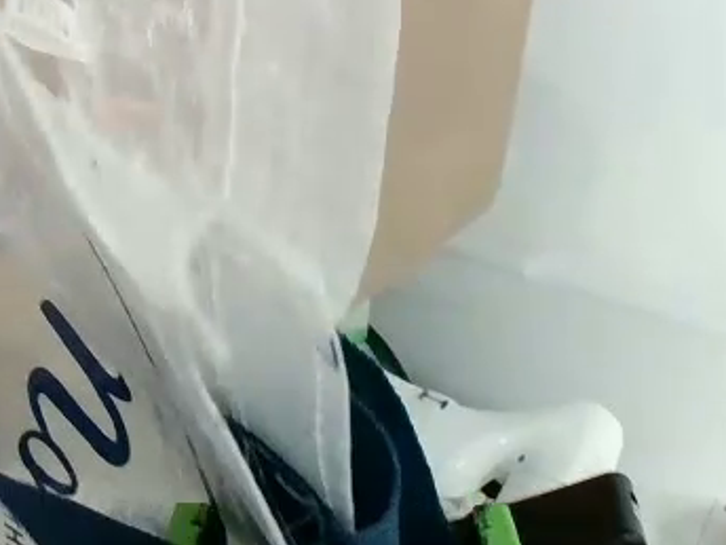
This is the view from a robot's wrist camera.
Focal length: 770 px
Which sits closer to the camera, the spot at pixel x=640, y=151 or the spot at pixel x=490, y=499, in this frame? -> It's the spot at pixel x=490, y=499.
Which sits closer to the camera, the spot at pixel x=454, y=360 or the spot at pixel x=670, y=191, in this frame? -> It's the spot at pixel x=670, y=191.
Which sits closer to the camera, the spot at pixel x=530, y=307 or the spot at pixel x=553, y=444, in this frame? -> It's the spot at pixel x=553, y=444.
Tell me the distance from the viewpoint to the spot at pixel x=332, y=474. -> It's about 0.130 m away.
